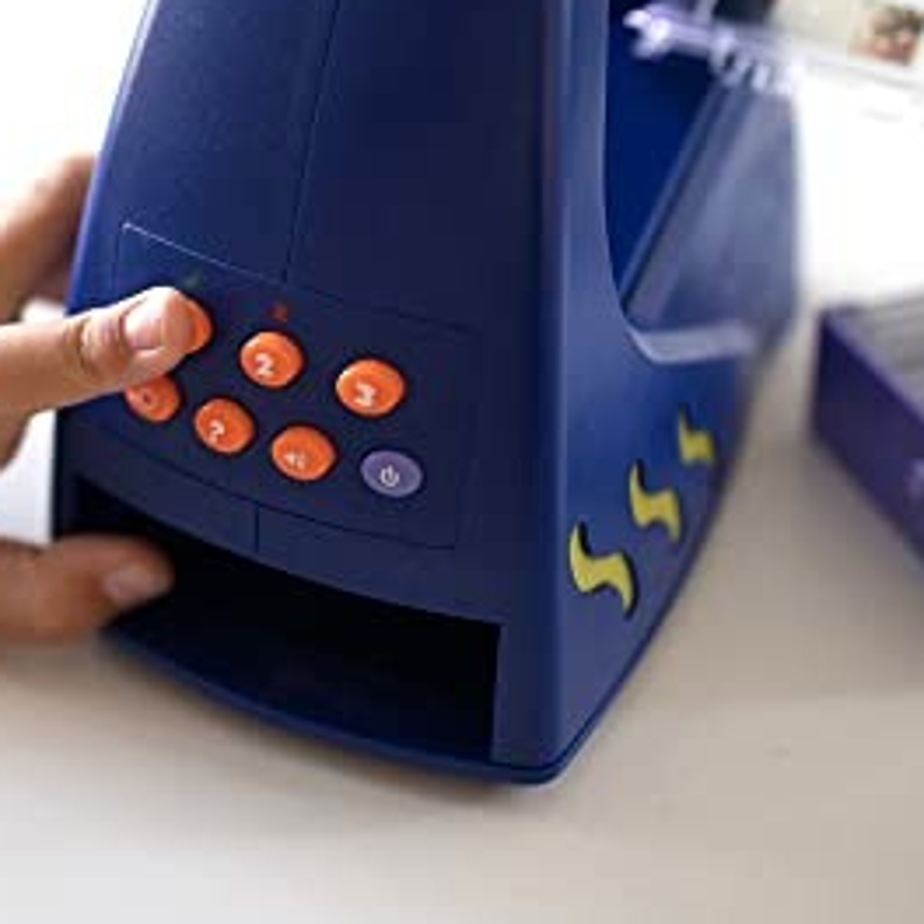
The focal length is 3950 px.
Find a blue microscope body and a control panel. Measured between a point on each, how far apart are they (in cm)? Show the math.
Blue microscope body: at (446, 152), depth ≈ 67.9 cm
Control panel: at (306, 400), depth ≈ 70.0 cm
Difference across the image ≈ 5.1 cm
Depth difference = 70.0 − 67.9 = 2.1 cm
Distance = √(difference across the image² + depth difference²) = √(5.1² + 2.1²) = 5.5 cm
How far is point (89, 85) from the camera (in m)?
0.932
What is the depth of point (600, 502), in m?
0.716
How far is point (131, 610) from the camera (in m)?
0.746
